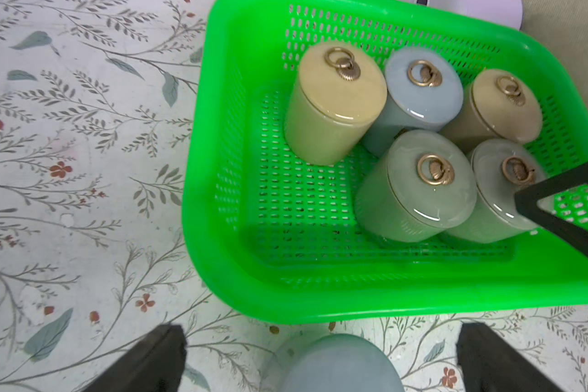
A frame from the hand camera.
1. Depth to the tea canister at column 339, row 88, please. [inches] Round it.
Seen from the camera, the tea canister at column 339, row 88 lies at a depth of 10 inches.
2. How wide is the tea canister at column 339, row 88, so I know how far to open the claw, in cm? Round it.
A grasp on the tea canister at column 339, row 88 requires a jaw opening of about 7 centimeters.
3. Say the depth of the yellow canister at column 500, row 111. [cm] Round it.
Seen from the camera, the yellow canister at column 500, row 111 lies at a depth of 28 centimeters.
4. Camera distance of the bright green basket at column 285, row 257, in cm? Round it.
Measured from the camera, the bright green basket at column 285, row 257 is 27 centimeters away.
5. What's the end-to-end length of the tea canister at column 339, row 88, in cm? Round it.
The maximum extent of the tea canister at column 339, row 88 is roughly 11 centimeters.
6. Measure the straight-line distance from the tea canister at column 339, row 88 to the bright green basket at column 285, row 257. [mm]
Measured point to point, the tea canister at column 339, row 88 and the bright green basket at column 285, row 257 are 143 millimeters apart.
